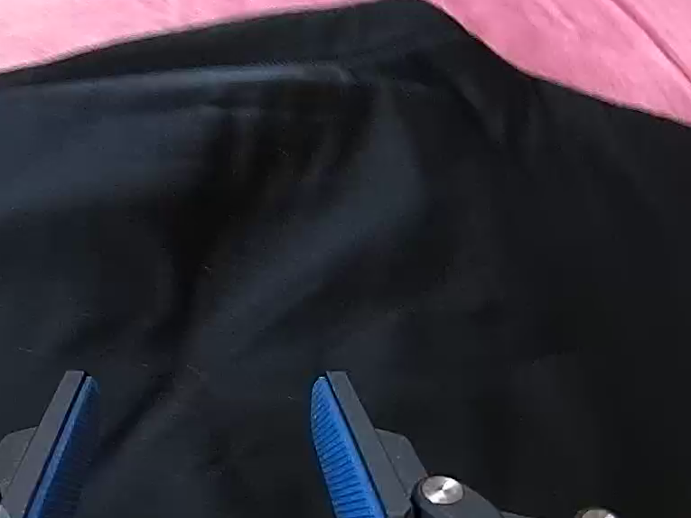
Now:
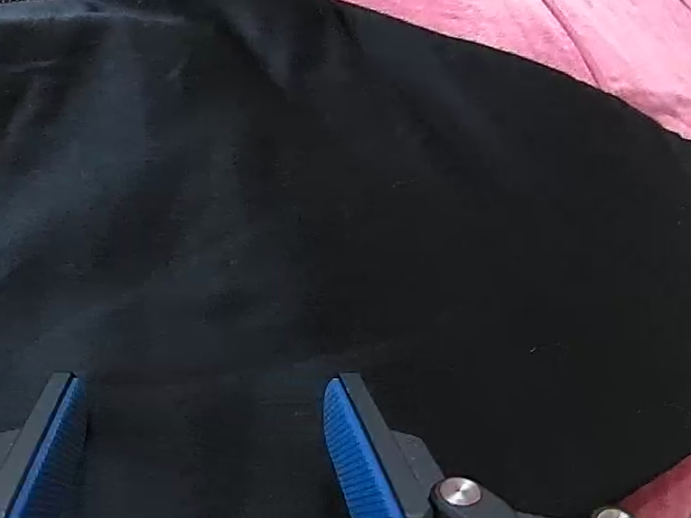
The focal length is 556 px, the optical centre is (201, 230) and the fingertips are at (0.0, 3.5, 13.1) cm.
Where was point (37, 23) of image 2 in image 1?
[321, 83]
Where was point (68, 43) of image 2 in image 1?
[348, 102]
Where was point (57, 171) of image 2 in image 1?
[352, 206]
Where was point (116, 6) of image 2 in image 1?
[371, 73]
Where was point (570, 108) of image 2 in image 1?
out of view
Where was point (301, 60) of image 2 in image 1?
[513, 124]
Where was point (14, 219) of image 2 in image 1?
[321, 244]
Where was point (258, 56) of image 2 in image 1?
[482, 120]
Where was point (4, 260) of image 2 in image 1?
[316, 276]
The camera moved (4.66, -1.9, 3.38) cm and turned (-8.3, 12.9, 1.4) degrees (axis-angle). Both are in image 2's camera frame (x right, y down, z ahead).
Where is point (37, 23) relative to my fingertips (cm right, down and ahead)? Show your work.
Match in image 1: (321, 83)
Lens distortion: too large to triangulate
Depth ≈ 16.7 cm
Right of the camera ≈ -5.3 cm
Down from the camera ≈ -6.8 cm
Offset = (right, down, depth) − fingertips = (-5.3, -6.8, 16.7) − (0.0, 3.5, 13.1) = (-5.3, -10.3, 3.6) cm
Is that point where the fingertips would close? no
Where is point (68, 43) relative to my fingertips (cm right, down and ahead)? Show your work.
Match in image 1: (348, 102)
Lens distortion: too large to triangulate
Depth ≈ 16.8 cm
Right of the camera ≈ -4.3 cm
Down from the camera ≈ -6.0 cm
Offset = (right, down, depth) − fingertips = (-4.3, -6.0, 16.8) − (0.0, 3.5, 13.1) = (-4.3, -9.5, 3.7) cm
Is that point where the fingertips would close? no
